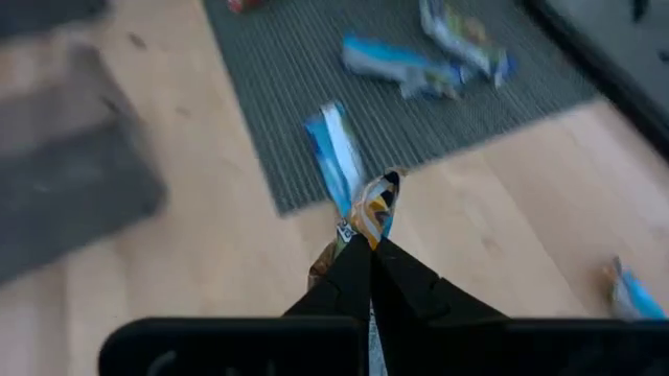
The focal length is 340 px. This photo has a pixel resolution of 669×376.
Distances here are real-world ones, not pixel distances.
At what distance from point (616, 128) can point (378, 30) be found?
0.28 metres

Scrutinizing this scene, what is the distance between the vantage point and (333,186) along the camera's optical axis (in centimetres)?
30.3

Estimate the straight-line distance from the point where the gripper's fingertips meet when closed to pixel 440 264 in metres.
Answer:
0.20

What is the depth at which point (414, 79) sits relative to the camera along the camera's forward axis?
35.5 centimetres

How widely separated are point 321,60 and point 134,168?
23.0 cm

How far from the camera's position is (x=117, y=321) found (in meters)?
0.27

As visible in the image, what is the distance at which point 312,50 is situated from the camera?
39.8 cm

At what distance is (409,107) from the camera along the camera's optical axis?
0.36 metres

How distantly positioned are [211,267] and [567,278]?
29.5cm

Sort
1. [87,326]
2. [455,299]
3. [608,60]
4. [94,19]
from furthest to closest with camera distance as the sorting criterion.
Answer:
[94,19] > [608,60] > [87,326] > [455,299]

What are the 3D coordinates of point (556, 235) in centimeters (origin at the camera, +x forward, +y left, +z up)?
(29.3, -19.1, -4.0)

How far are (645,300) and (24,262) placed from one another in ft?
1.64

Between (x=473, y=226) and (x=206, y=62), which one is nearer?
(x=473, y=226)

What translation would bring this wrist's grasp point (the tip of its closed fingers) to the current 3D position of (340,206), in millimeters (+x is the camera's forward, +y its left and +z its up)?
(185, 8, 4)

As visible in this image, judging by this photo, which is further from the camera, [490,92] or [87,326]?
[490,92]

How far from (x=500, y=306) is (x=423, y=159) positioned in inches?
5.68

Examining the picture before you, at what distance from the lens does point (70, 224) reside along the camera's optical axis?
30.4 cm

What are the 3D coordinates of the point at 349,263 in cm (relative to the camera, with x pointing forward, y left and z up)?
(8.2, -0.3, -1.8)

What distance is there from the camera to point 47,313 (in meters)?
0.27

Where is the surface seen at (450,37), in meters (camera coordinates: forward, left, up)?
(0.377, -0.126, 0.170)

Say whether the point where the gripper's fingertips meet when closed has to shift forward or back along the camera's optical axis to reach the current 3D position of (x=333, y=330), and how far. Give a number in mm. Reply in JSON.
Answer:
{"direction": "back", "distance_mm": 74}

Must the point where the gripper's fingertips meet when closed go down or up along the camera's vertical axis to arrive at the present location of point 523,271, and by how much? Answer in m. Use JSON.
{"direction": "down", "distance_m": 0.049}

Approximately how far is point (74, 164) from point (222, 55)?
19.3 cm

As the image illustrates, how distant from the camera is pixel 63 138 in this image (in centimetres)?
34.6

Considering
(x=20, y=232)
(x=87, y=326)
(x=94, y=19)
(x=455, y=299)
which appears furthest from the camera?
(x=94, y=19)

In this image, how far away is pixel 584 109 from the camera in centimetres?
35.4

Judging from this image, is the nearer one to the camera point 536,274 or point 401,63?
point 536,274
